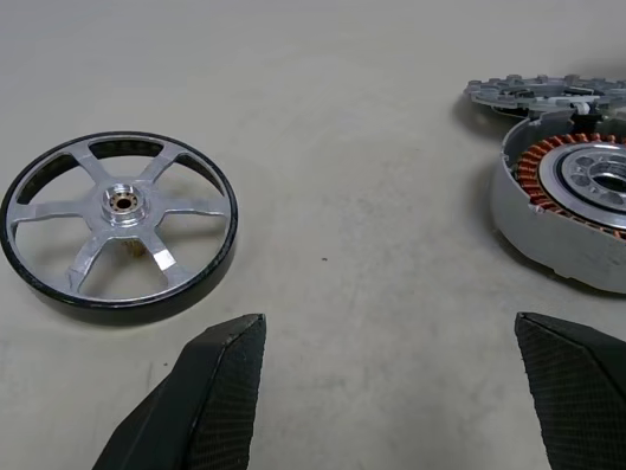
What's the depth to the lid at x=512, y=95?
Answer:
Around 19.7cm.
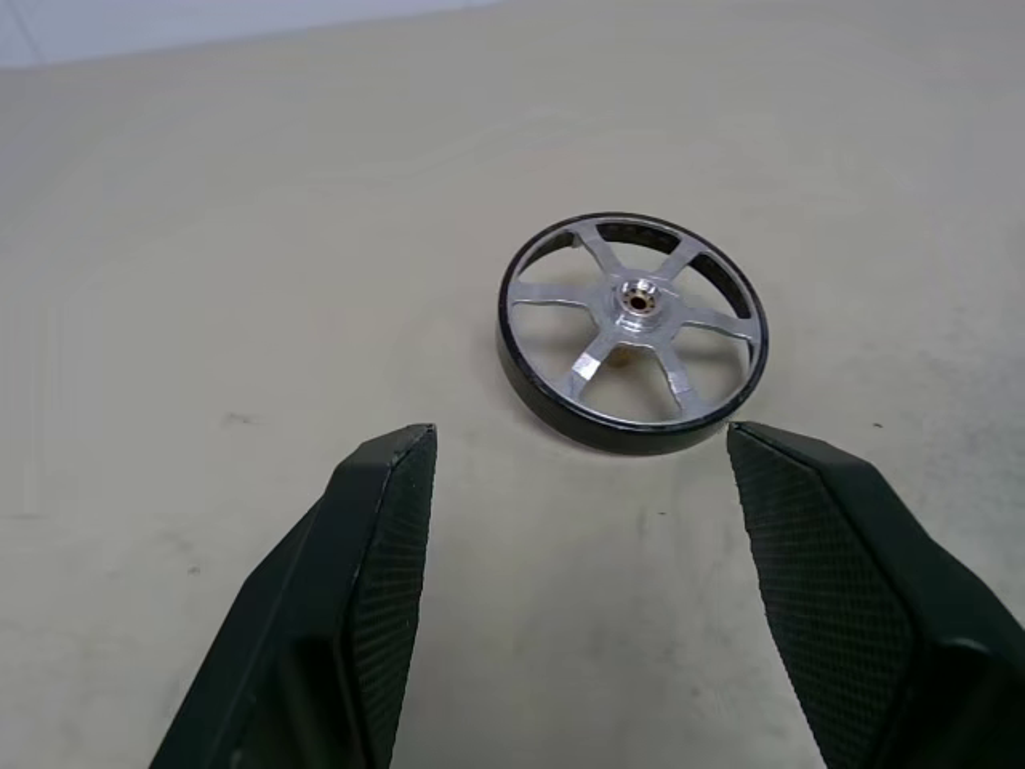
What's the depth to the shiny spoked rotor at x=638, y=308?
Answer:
Around 16.6cm.
